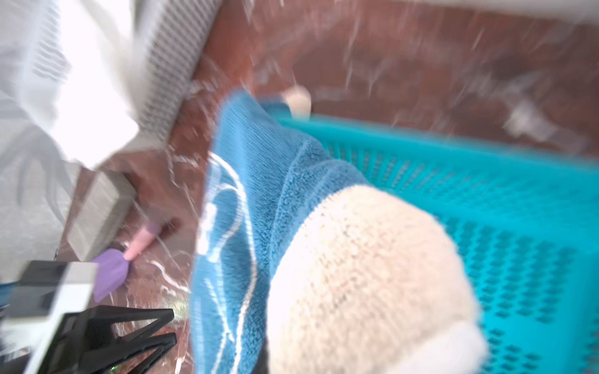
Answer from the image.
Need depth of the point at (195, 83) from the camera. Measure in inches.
14.2 inches

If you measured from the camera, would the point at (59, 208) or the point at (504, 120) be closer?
the point at (504, 120)

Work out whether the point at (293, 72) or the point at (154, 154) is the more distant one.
the point at (154, 154)

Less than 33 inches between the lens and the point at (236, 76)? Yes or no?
yes

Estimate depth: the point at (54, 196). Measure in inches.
20.1 inches

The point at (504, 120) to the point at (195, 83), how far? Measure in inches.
16.7 inches

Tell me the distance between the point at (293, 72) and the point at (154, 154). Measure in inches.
11.3 inches

